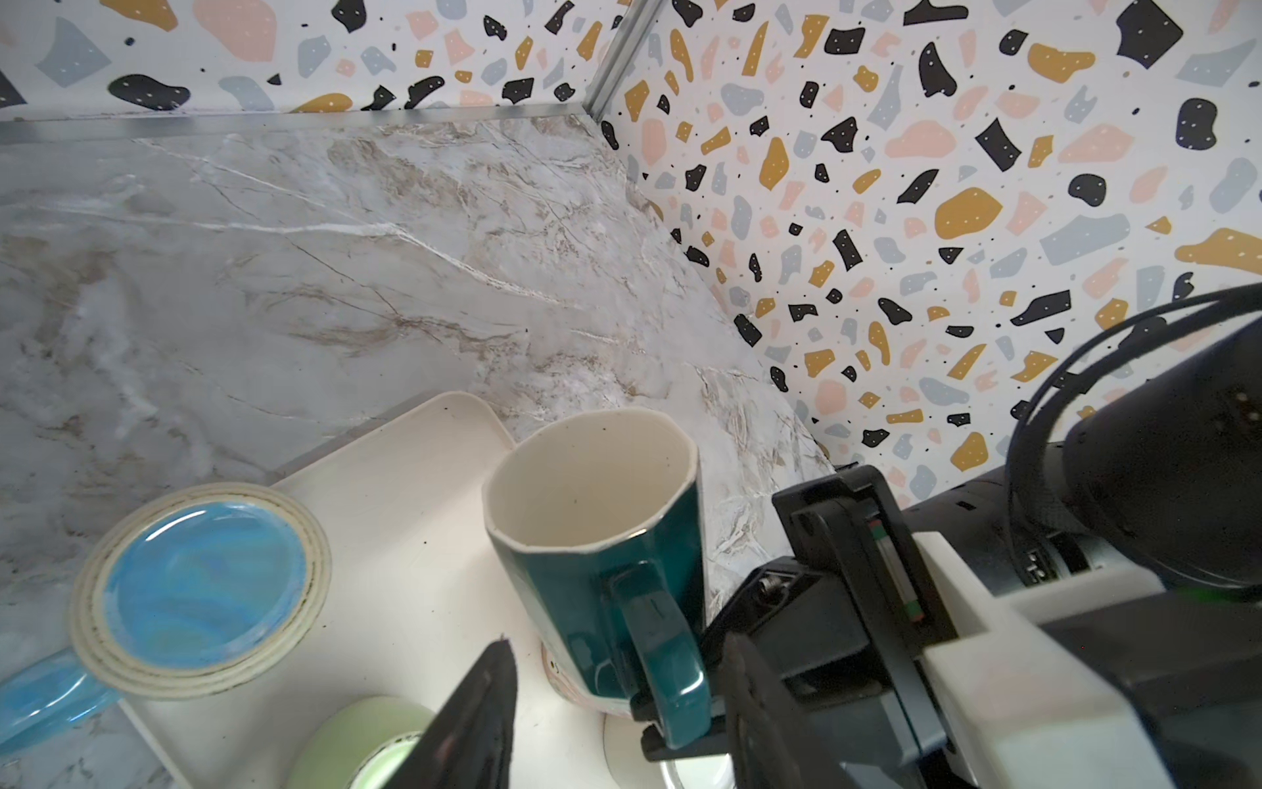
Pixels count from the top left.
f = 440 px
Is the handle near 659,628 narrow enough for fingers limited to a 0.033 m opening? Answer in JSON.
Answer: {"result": true}
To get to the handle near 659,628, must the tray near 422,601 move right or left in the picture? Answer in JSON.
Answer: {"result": "right"}
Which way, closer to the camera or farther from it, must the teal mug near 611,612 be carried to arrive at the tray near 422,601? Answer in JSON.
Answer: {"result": "farther"}
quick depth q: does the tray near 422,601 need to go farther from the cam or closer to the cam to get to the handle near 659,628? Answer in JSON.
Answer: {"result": "closer"}
